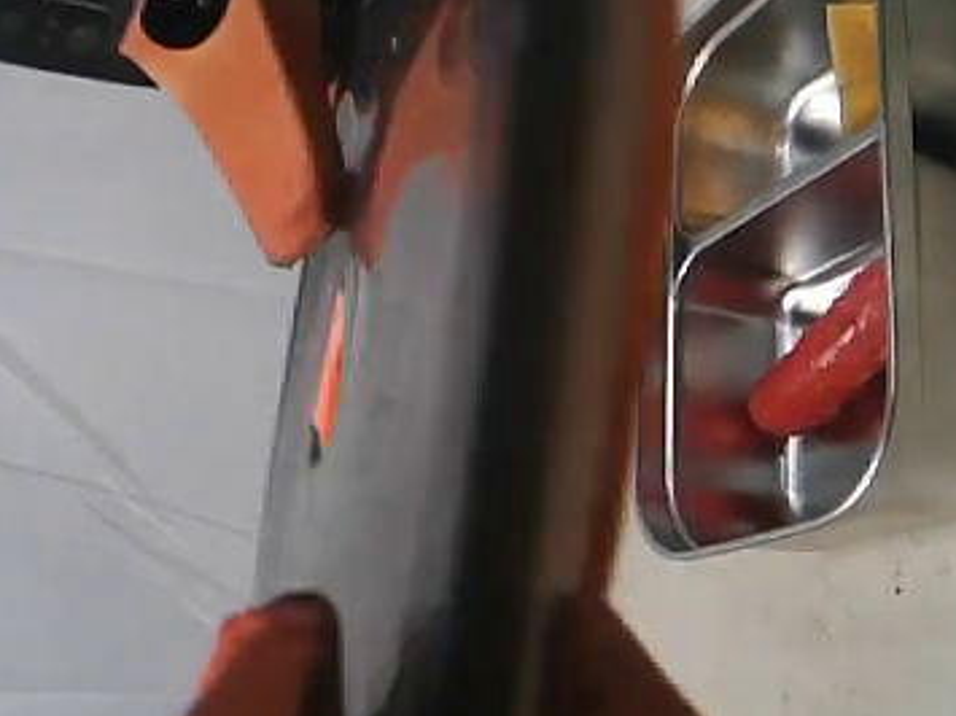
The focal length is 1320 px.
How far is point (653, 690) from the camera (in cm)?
9.6
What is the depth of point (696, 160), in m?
0.555
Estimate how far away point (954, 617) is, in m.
0.427
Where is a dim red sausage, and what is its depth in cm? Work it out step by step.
Position in the image: (836, 362)
Opposite edges: (809, 332), (864, 383)
Size in the image = sqrt((864 - 809)**2 + (383 - 332)**2) = 75 px
Physical size ~ 2.6 cm
Depth = focal length * physical size / size in the image = 1320 * 2.6 / 75 = 45.8 cm
